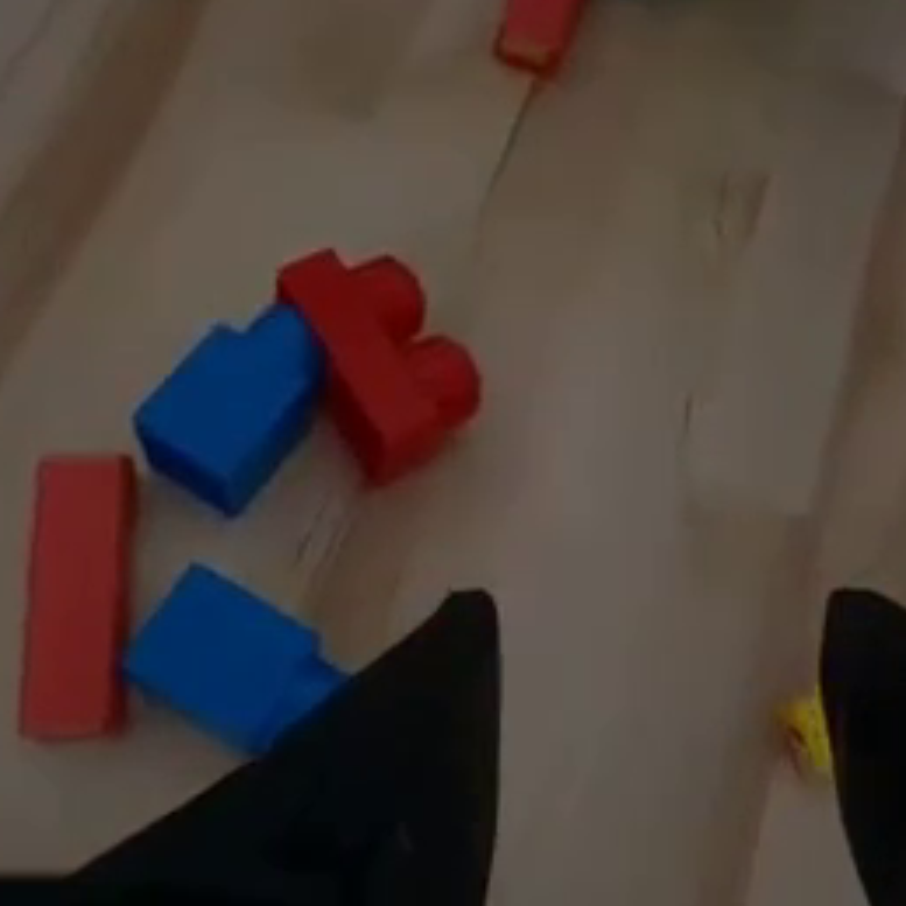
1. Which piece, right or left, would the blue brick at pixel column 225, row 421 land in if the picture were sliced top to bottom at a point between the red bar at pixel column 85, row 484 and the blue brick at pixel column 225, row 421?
Right
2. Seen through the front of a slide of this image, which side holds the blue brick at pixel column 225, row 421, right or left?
Left
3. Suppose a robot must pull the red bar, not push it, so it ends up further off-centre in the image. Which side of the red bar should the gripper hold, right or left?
Left
